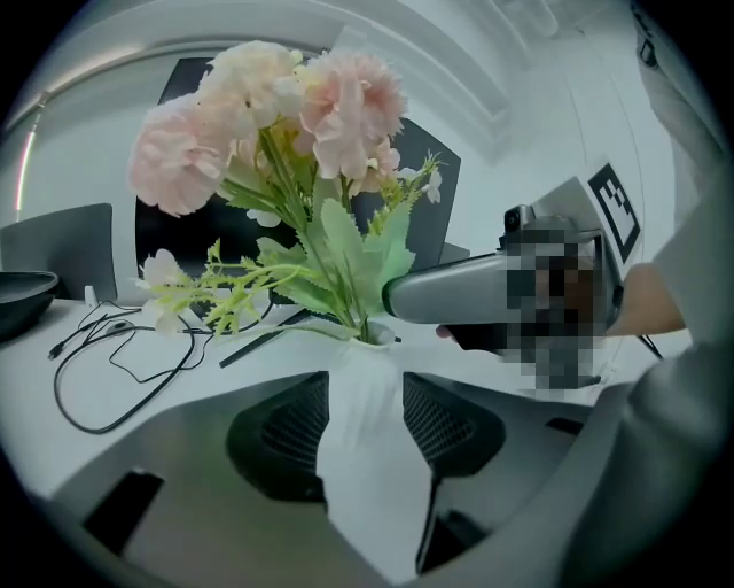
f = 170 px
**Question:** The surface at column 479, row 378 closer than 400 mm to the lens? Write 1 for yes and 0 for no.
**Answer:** 1

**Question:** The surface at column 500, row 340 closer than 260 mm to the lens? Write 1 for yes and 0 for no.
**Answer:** 1

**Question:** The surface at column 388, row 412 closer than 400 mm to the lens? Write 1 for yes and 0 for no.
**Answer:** 1

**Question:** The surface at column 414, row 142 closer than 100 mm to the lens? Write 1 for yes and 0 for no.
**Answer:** 0

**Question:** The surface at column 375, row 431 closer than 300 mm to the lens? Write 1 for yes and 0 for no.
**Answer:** 1

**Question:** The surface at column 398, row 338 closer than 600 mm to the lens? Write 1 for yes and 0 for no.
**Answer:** 1

